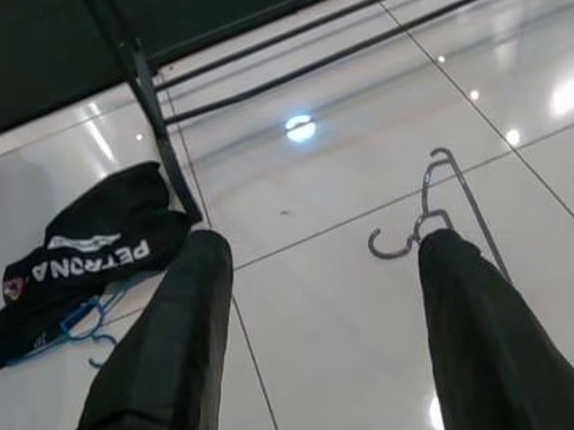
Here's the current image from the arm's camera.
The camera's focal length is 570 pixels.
[request] Could you estimate how far the point at [98, 238] is from the camera in centimeters? Number only.
[reply] 97.8
[request] Compute the depth of the point at [140, 183] in camera coordinates. [centimeters] Number only.
[reply] 103.2
[request] How far is the point at [93, 354] from the point at [104, 130] in centimeters? Number only.
[reply] 50.1
[request] distance from camera to the point at [401, 368] in centimeters? Number only.
[reply] 78.9
[request] How far apart are the point at [140, 183] and the point at [401, 368] in real space, point to point in centimeters? Number only.
[reply] 56.7
[request] the depth at the point at [302, 234] in centimeters? Number only.
[reply] 94.2
[request] How far is the point at [93, 354] from me, looking through this camera in centimeters? Number only.
[reply] 90.4
